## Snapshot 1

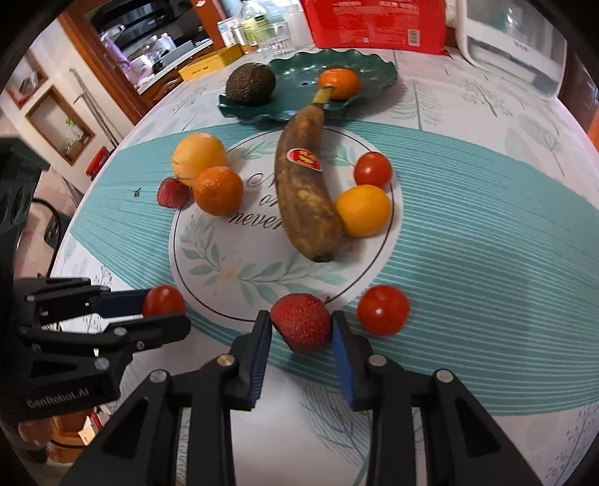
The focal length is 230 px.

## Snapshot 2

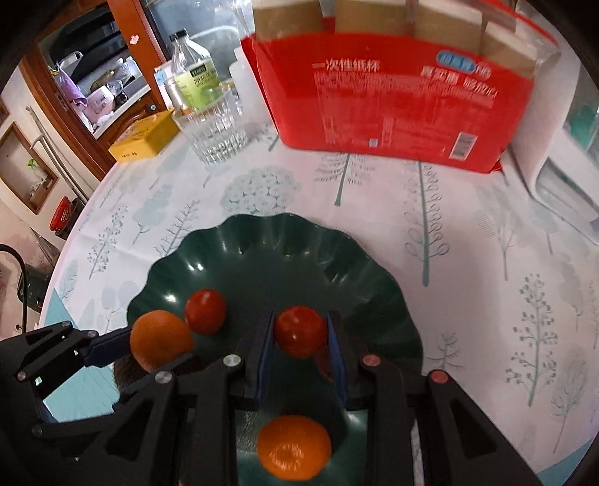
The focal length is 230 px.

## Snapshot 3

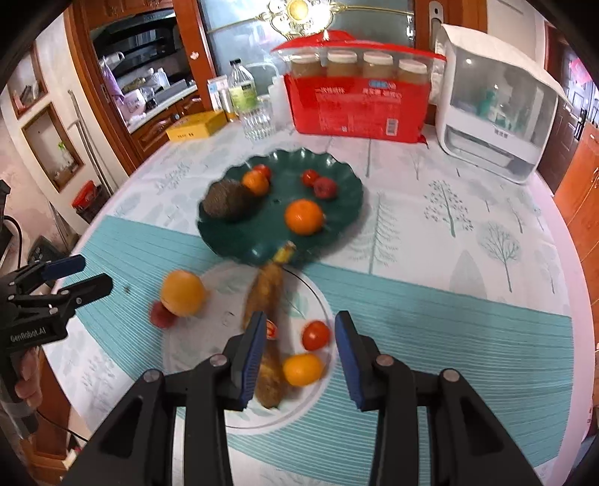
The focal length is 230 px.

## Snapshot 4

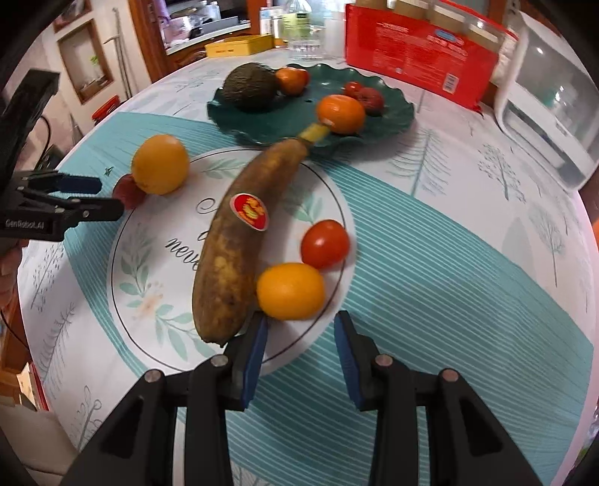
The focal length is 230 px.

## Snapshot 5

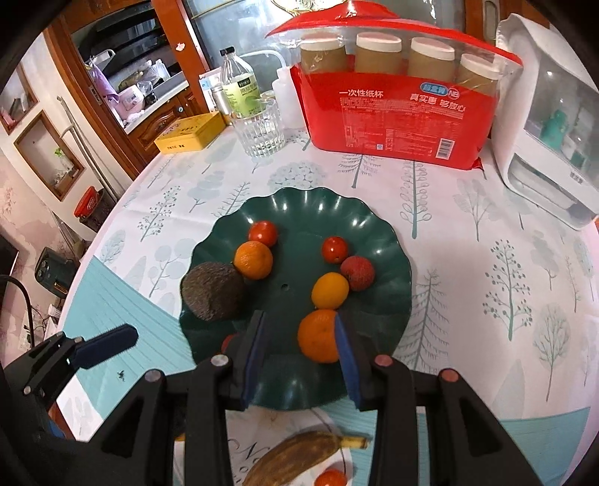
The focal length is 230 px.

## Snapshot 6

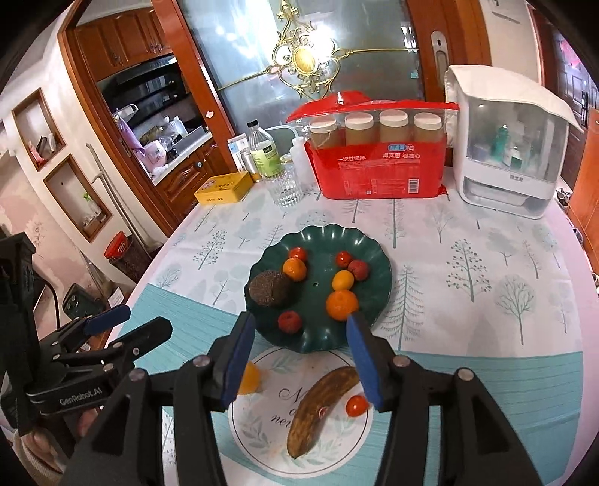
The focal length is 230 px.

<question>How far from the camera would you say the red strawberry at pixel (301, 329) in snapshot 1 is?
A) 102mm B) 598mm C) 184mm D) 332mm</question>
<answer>A</answer>
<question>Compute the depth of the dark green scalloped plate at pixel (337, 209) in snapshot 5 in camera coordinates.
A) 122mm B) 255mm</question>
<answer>B</answer>
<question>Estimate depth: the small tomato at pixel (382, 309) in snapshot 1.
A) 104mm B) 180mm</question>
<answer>A</answer>
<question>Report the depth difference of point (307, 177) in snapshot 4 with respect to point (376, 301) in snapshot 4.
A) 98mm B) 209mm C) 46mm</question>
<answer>C</answer>
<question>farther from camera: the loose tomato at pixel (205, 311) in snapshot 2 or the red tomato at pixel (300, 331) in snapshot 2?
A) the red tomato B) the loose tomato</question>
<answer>B</answer>
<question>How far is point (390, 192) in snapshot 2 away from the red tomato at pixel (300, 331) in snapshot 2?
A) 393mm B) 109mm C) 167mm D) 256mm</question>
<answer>C</answer>
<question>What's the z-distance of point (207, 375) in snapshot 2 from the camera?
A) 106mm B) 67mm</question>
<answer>B</answer>
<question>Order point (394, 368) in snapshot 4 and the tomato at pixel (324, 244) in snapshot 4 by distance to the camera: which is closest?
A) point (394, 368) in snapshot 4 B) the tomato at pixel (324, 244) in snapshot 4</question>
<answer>A</answer>
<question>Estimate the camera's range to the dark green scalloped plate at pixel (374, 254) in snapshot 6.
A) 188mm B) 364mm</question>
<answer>B</answer>
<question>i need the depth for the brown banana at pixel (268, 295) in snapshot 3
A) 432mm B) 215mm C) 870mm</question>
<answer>B</answer>
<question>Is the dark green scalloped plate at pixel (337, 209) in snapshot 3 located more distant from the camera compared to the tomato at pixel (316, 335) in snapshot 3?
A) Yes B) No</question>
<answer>A</answer>
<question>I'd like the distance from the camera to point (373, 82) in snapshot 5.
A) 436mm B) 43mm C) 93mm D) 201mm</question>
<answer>D</answer>
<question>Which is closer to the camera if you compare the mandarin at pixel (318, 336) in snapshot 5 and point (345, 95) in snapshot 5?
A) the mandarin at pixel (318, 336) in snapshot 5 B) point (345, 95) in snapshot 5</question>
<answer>A</answer>
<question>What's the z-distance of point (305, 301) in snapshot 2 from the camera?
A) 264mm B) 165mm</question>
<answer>B</answer>
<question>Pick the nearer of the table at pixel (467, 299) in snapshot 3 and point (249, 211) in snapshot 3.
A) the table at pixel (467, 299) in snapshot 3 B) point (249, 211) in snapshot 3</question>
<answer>A</answer>
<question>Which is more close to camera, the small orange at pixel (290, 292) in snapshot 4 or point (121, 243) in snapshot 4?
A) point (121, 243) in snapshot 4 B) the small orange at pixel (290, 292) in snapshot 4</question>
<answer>B</answer>
